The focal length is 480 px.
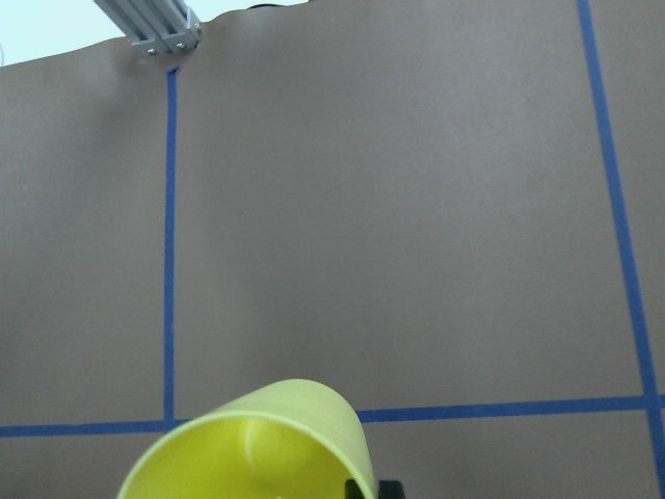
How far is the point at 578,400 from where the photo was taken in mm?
369

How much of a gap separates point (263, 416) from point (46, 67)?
556mm

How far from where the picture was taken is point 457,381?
0.389 m

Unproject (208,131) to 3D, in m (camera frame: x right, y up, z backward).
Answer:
(-0.125, 0.117, -0.482)

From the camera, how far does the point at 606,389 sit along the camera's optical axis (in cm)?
36.6

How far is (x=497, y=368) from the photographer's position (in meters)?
0.385

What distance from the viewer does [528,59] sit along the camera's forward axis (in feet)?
1.421

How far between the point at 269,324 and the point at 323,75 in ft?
0.809

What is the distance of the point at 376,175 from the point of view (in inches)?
17.27

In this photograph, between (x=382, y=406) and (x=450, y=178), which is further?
(x=450, y=178)

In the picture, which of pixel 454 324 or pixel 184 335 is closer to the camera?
pixel 454 324

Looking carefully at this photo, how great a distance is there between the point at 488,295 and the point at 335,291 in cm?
13.0

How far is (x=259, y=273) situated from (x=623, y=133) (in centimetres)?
33.7

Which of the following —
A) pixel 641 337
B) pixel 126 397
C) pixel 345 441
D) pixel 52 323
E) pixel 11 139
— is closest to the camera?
pixel 345 441

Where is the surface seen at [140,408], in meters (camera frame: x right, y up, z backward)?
(-0.174, -0.146, -0.435)

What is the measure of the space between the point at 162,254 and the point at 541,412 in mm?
360

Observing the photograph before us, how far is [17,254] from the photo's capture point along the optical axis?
0.495 metres

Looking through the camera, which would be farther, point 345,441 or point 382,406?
point 382,406

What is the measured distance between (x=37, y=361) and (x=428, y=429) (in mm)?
374

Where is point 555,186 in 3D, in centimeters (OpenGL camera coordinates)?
(18.8, 5.2, -40.5)

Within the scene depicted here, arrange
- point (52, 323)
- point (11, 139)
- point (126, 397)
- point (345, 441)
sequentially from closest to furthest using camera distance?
point (345, 441), point (126, 397), point (52, 323), point (11, 139)

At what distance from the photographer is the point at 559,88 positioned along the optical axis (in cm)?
42.2

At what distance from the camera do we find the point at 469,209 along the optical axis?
416 millimetres
